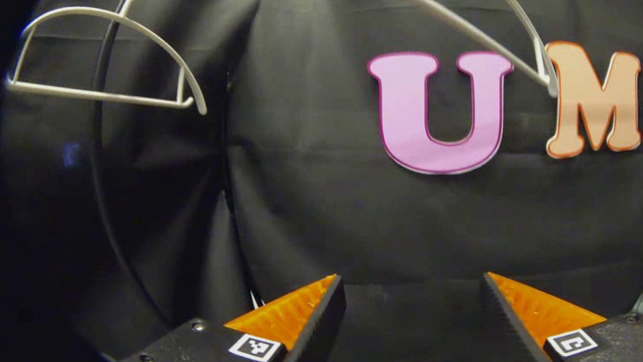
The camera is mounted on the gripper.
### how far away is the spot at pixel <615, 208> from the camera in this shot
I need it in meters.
0.40

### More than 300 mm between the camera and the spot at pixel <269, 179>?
Yes

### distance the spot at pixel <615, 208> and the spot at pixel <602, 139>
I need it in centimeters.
22

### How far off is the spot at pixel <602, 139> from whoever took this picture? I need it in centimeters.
38

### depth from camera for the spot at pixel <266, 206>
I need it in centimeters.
64

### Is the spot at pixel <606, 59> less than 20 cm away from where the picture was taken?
No

